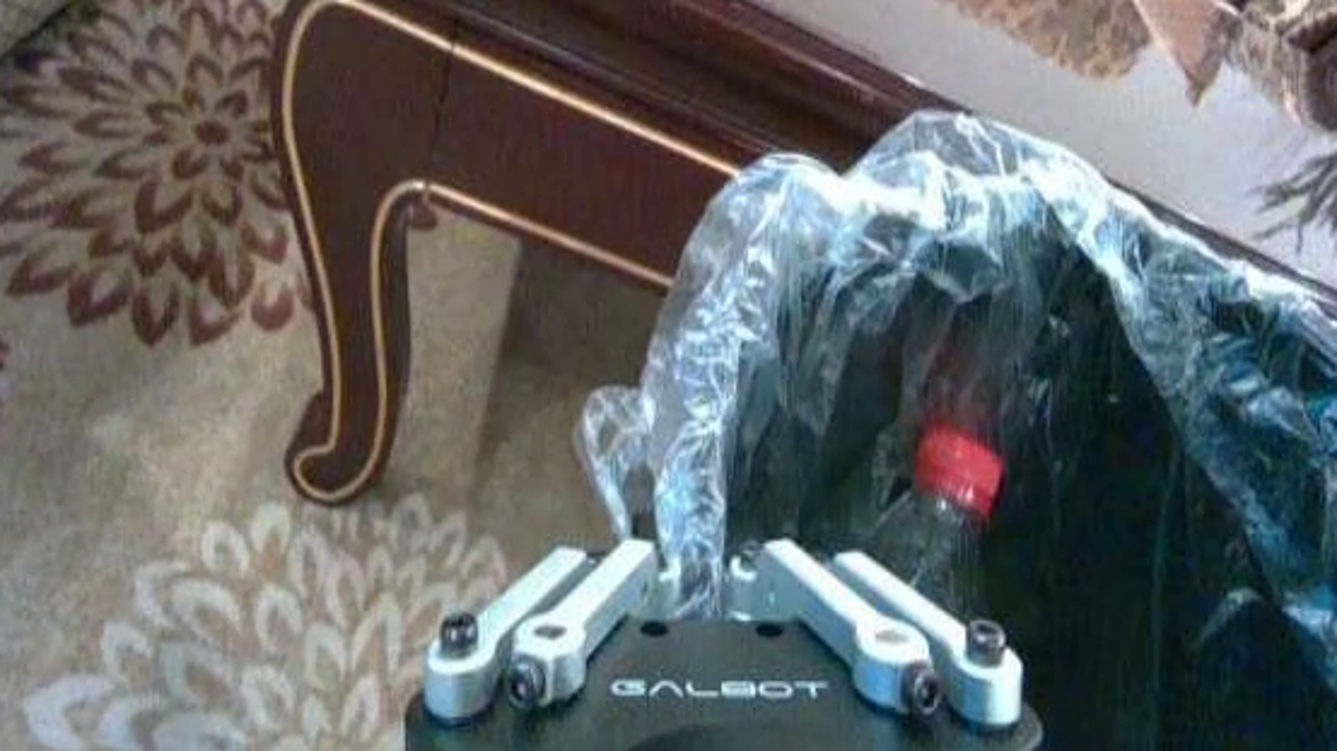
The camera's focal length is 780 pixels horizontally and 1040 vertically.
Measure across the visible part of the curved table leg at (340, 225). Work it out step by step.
True span ≈ 38.8 cm
Edge pixels: (306, 496), (368, 14)
Span in the image = sqrt((368 - 306)^2 + (496 - 14)^2) = 486 px
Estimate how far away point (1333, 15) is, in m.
1.67
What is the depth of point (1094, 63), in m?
0.74
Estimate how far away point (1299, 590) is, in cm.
22.2
